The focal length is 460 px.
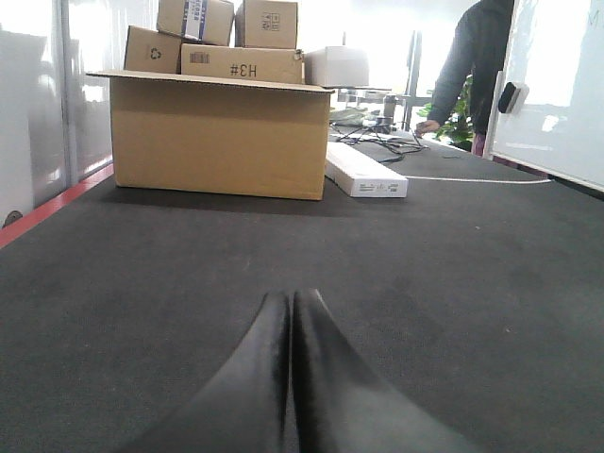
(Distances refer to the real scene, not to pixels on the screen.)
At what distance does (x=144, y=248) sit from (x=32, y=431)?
36.1cm

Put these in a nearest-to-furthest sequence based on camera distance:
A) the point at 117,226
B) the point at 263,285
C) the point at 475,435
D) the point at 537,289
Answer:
the point at 475,435 < the point at 263,285 < the point at 537,289 < the point at 117,226

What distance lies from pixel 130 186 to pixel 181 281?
478 millimetres

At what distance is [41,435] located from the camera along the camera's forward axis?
330mm

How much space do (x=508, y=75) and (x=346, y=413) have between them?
192.3cm

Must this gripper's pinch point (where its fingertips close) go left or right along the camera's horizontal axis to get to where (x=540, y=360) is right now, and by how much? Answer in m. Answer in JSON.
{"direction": "right", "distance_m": 0.247}

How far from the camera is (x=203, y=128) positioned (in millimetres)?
948

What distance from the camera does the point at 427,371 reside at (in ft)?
1.44

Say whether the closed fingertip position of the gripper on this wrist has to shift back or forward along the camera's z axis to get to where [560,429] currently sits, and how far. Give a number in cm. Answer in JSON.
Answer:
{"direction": "forward", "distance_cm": 25.3}

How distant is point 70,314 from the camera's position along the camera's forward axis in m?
0.49

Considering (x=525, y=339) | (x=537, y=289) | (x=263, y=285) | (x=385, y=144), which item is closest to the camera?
(x=525, y=339)

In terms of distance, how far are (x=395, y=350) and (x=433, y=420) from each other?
426 mm

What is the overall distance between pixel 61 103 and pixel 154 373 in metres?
0.78

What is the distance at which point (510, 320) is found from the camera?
1.794 ft

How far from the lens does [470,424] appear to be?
374 millimetres

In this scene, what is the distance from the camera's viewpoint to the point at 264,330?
0.09 meters

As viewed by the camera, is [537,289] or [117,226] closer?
[537,289]

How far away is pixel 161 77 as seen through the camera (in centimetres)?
86.1

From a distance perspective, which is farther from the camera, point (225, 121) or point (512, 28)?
point (512, 28)

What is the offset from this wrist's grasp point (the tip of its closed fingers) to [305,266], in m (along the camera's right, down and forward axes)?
(0.017, 0.056, 0.538)

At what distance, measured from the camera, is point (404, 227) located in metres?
0.87

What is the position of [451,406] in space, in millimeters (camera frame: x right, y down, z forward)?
(132, 168, 393)

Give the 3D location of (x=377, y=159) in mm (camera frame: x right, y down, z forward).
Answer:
(296, -164, 1628)

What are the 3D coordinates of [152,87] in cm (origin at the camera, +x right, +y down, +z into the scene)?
(-27.6, -23.2, 91.5)

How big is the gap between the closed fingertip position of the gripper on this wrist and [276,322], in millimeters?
24

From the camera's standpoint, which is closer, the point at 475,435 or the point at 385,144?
the point at 475,435

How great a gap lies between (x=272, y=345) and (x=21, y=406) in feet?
1.18
